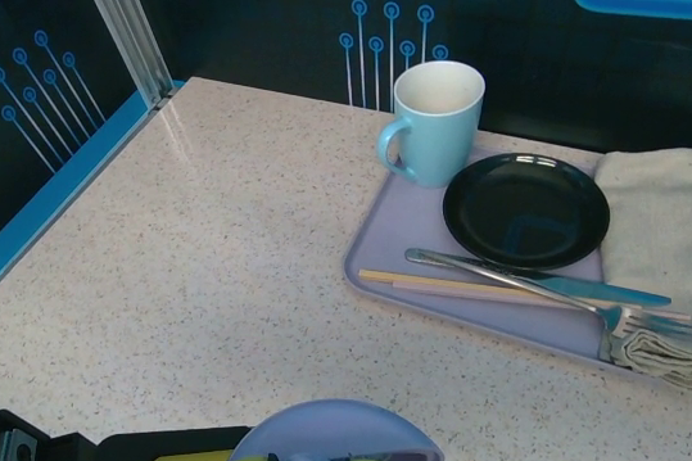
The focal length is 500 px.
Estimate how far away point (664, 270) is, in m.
0.42
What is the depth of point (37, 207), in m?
0.65
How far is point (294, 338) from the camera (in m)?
0.47
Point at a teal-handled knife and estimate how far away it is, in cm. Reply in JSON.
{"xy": [577, 288], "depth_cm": 43.3}
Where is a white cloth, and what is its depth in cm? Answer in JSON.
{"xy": [656, 249], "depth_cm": 43.3}
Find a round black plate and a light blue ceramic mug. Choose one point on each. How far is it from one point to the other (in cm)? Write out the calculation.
Round black plate: pixel (523, 211), depth: about 49.0 cm
Light blue ceramic mug: pixel (437, 95), depth: about 49.7 cm
Gap across the image: about 14.2 cm
Depth gap = 49.7 - 49.0 = 0.7 cm
Straight-line distance = sqrt(gap across the image^2 + depth gap^2) = sqrt(14.2^2 + 0.7^2) = 14.2 cm
